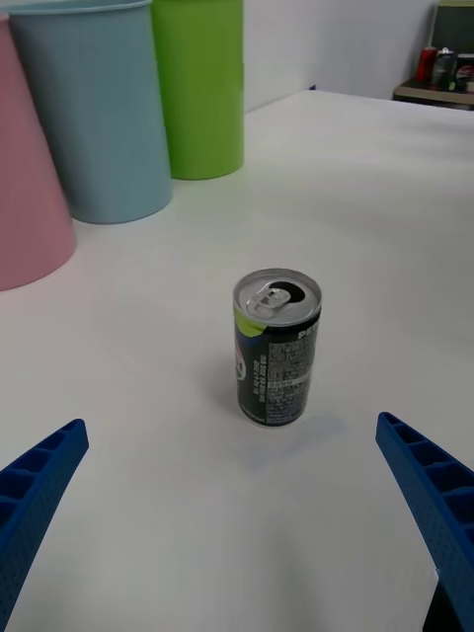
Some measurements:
Q1. Can you tell how far pixel (20, 169) is from the camera? A rough figure will do. Tell me briefly.
A1. Estimated at 36 centimeters.

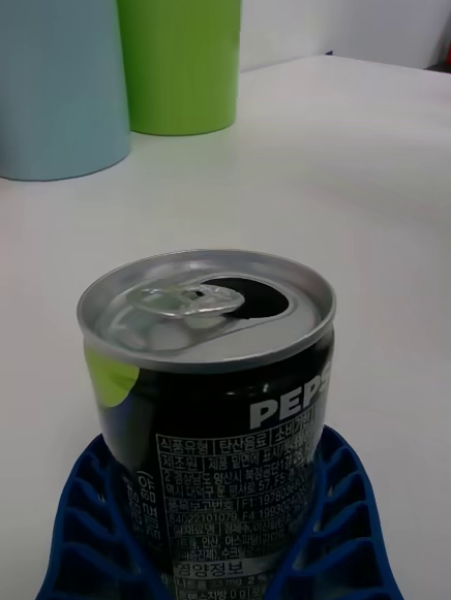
Q2. Can you tell how far pixel (198, 68) is from the camera? A rough figure will do. Tell me briefly.
A2. Estimated at 42 centimeters.

